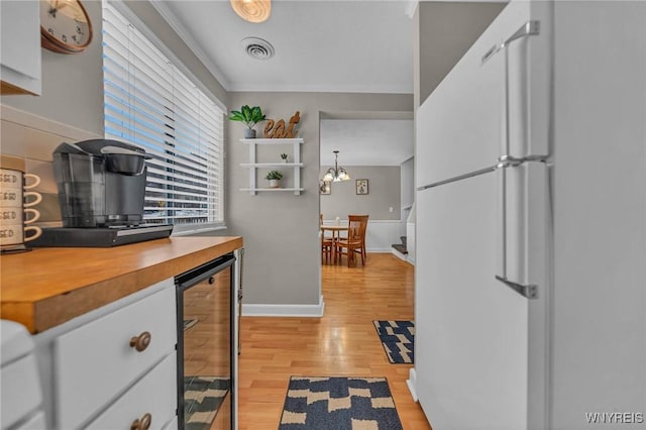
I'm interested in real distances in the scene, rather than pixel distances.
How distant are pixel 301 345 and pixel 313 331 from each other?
299 millimetres

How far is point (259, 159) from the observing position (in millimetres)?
3135

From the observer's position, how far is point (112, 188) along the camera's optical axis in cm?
112

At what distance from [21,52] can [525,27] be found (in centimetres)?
122

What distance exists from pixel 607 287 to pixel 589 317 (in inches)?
3.4

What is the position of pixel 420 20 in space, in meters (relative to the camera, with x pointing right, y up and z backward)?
(0.59, 1.19, -1.82)

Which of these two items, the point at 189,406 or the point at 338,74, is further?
the point at 338,74

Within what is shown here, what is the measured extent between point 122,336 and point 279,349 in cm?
198

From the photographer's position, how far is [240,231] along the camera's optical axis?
3156 millimetres

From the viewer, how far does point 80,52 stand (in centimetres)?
125

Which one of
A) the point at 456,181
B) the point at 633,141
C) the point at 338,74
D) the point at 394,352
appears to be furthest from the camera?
the point at 338,74

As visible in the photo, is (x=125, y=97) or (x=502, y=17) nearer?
(x=502, y=17)

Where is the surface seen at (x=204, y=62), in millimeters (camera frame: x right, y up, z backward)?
(-1000, 1290, -2516)

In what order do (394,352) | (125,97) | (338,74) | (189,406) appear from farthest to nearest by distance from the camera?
1. (338,74)
2. (394,352)
3. (125,97)
4. (189,406)

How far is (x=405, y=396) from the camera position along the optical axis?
1.78m

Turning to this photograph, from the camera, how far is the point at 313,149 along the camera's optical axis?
311 centimetres

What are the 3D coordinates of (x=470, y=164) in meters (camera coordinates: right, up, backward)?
(0.49, 0.17, -1.00)

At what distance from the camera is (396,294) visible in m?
3.96

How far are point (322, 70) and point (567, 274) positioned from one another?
2609mm

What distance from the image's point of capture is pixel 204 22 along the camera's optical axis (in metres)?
2.06

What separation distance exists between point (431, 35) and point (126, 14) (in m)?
1.70

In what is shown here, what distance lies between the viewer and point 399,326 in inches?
111

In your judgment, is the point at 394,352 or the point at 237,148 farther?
the point at 237,148
